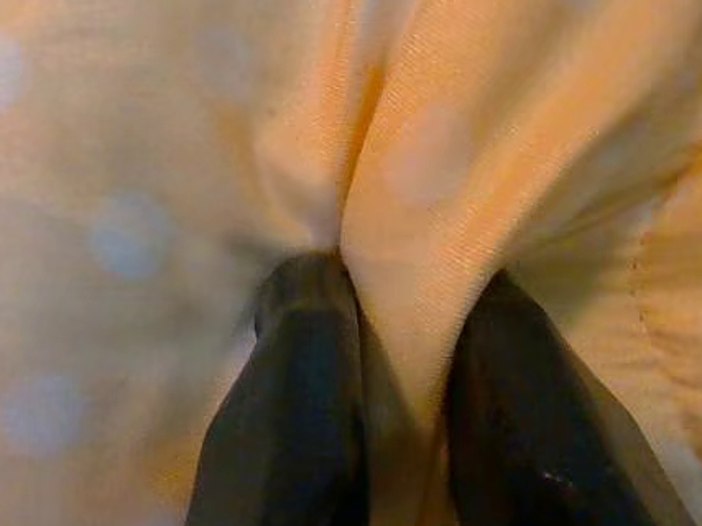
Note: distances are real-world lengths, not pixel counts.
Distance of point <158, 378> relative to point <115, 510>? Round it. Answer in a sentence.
Point <115, 510> and point <158, 378> sit about 0.02 meters from each other.
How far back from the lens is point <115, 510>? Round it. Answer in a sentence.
The distance from the camera to point <115, 510> is 0.09 meters.
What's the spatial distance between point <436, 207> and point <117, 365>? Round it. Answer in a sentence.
Going straight from point <436, 207> to point <117, 365> covers 0.05 meters.
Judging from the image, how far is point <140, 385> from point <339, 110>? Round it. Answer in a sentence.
The distance of point <140, 385> from point <339, 110> is about 0.04 meters.
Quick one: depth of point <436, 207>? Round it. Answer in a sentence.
Relative to the camera, point <436, 207> sits at a depth of 0.08 meters.
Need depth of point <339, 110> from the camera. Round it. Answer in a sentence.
The image puts point <339, 110> at a depth of 0.08 meters.
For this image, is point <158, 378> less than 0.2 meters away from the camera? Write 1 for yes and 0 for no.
1
